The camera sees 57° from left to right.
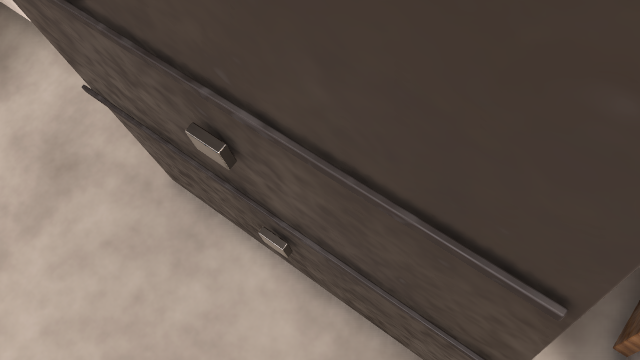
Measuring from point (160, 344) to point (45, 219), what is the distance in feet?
1.31

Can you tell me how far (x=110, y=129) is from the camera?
1.33m

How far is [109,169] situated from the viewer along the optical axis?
4.230 feet

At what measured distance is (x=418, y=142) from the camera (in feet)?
1.07

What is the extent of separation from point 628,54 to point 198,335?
1.03 metres

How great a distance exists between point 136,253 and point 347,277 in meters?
0.55

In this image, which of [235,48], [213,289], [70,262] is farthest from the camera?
[70,262]

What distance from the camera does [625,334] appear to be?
3.102 ft

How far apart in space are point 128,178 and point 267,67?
0.97 m

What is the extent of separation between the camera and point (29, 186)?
4.274 feet

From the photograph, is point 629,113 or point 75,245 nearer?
point 629,113

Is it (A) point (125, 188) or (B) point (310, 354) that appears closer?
(B) point (310, 354)

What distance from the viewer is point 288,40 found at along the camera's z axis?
0.33 m

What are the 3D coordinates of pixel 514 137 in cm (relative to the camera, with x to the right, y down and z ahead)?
(8.6, -1.9, 25.8)

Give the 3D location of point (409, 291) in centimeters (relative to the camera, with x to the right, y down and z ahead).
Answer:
(9.9, 12.3, 64.7)

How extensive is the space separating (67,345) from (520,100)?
1.12 m

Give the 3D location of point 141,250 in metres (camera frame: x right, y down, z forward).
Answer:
(-0.364, 0.144, 1.193)

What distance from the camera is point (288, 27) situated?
1.027 ft

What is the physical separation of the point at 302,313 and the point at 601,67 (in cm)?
94.9

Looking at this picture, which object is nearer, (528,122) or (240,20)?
(528,122)

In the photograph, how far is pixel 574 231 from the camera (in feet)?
0.96

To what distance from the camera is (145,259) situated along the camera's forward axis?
1.18 meters

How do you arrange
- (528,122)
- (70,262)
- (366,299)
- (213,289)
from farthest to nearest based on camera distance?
1. (70,262)
2. (213,289)
3. (366,299)
4. (528,122)
